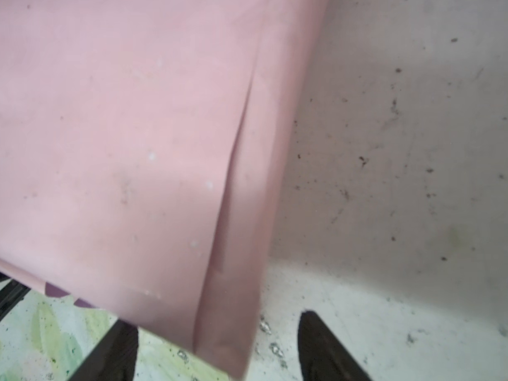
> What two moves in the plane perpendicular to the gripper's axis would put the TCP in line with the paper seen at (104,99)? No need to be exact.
left: 3 centimetres / up: 7 centimetres
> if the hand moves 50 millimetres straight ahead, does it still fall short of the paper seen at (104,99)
no
